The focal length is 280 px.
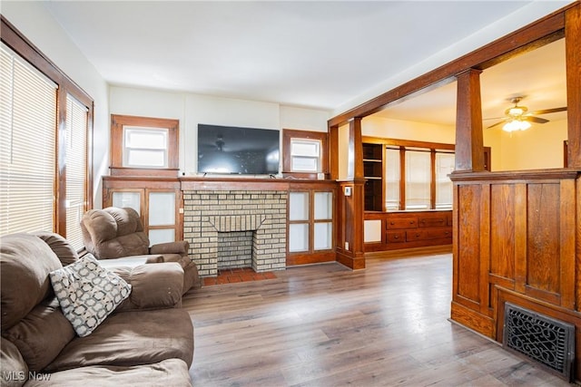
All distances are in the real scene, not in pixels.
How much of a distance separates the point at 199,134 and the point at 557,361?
14.0 feet

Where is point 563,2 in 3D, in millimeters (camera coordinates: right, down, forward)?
(1834, -1288, 1899)

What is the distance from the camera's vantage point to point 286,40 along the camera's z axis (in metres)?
2.63

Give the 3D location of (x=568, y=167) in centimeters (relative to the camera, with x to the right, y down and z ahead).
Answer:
(182, -17, 185)

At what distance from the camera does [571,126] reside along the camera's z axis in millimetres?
1835

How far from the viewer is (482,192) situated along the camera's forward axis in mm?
2414

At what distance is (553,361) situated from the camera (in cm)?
188

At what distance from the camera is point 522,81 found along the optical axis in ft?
11.9

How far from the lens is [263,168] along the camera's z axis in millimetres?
4340

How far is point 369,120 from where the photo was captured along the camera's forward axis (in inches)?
212

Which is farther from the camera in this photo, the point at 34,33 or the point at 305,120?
the point at 305,120

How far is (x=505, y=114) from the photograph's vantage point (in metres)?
4.73

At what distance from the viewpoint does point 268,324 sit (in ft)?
8.30

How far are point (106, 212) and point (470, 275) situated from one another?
3.52 meters

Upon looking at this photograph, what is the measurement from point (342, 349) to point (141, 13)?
3072mm

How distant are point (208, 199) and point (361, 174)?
2330 mm

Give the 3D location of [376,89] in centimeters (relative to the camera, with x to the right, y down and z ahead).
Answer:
(115, -140, 380)

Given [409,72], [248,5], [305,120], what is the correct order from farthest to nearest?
[305,120], [409,72], [248,5]

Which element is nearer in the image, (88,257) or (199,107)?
(88,257)

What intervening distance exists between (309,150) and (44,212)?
141 inches

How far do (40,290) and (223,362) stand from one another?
1205 mm

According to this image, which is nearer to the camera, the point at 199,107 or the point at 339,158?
the point at 199,107

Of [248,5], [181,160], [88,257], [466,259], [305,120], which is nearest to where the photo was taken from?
[88,257]
